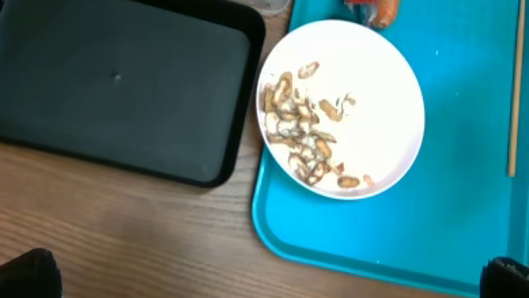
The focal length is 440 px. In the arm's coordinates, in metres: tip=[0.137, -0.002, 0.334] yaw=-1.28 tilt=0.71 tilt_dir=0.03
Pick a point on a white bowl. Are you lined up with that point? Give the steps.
White bowl: pixel (366, 70)
Spot straight below the gripper: (193, 232)
Offset right in the image ≈ 0.175 m
Offset up in the image ≈ 0.171 m
Image right, in the arm's axes = (cos(yaw), sin(yaw)) = (cos(-1.28), sin(-1.28)) = (0.287, -0.958)
Image up, in the arm's axes = (-sin(yaw), cos(yaw)) = (0.958, 0.287)
Move = offset right × image right + offset up × image up = 0.175 × (0.287, -0.958) + 0.171 × (0.958, 0.287) = (0.214, -0.119) m
Target = tip + move = (0.137, -0.002) + (0.214, -0.119) = (0.351, -0.121) m
Length of the move = √(0.214² + (-0.119)²) = 0.245 m
Lined up (within 0.02 m)? 0.245 ≥ 0.02, so no
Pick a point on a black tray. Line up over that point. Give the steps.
Black tray: pixel (99, 64)
Spot straight below the gripper: (193, 232)
Offset right in the image ≈ -0.100 m
Offset up in the image ≈ 0.162 m
Image right, in the arm's axes = (cos(yaw), sin(yaw)) = (cos(-1.28), sin(-1.28)) = (0.287, -0.958)
Image up, in the arm's axes = (-sin(yaw), cos(yaw)) = (0.958, 0.287)
Move = offset right × image right + offset up × image up = -0.100 × (0.287, -0.958) + 0.162 × (0.958, 0.287) = (0.126, 0.142) m
Target = tip + move = (0.137, -0.002) + (0.126, 0.142) = (0.263, 0.140) m
Length of the move = √(0.126² + 0.142²) = 0.190 m
Lined up before moving (within 0.02 m)? 0.190 ≥ 0.02, so no
